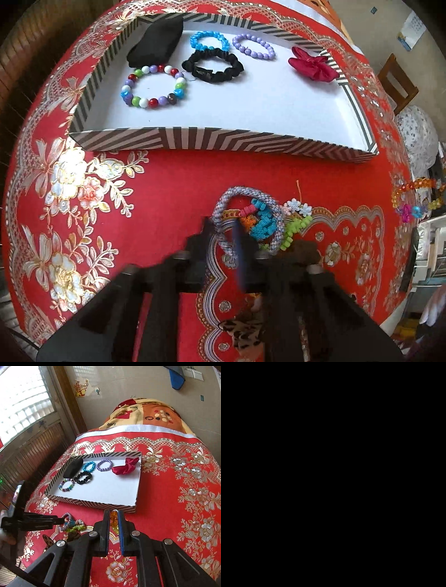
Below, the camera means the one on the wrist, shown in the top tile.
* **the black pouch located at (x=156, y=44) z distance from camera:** 13.5 cm
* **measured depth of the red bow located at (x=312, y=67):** 18.0 cm
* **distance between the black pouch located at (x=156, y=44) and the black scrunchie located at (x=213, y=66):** 7.3 cm
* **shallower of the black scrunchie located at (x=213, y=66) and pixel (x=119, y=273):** pixel (x=119, y=273)
